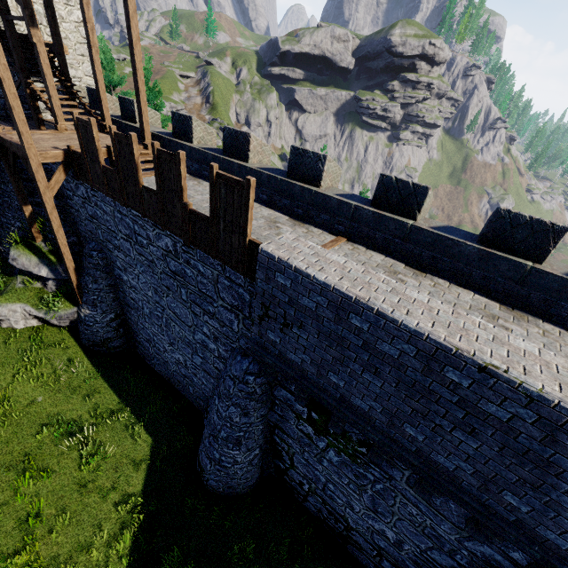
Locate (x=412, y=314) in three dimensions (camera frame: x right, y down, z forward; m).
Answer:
(1.91, 0.45, 4.22)

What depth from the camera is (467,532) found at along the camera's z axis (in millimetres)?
5324

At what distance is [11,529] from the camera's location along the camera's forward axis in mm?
7438

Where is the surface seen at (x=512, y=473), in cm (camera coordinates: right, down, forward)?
(322, 267, 400)

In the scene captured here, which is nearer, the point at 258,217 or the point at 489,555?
the point at 489,555

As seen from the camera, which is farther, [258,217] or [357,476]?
[258,217]

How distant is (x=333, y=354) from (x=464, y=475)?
271 centimetres

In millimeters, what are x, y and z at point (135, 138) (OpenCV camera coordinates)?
(-3711, -3645, 7090)

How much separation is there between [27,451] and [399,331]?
38.8 ft

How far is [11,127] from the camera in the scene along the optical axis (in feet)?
42.9

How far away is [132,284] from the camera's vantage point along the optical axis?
11.0 meters

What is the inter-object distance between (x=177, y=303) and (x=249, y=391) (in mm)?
3780

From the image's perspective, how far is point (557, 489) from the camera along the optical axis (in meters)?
3.70

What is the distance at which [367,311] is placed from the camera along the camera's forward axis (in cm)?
441

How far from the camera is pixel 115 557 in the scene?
25.5 feet

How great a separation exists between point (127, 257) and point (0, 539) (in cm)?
820

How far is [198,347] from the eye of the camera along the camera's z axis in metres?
9.68

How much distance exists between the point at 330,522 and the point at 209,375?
6.01 metres

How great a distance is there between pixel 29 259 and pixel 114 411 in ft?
24.3

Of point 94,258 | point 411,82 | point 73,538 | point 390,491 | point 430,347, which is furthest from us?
point 411,82

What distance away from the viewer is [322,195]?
8.51m

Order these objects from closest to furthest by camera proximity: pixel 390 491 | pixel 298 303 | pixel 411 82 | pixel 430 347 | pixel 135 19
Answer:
pixel 430 347 < pixel 298 303 < pixel 390 491 < pixel 135 19 < pixel 411 82

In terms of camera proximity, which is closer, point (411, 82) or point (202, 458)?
point (202, 458)
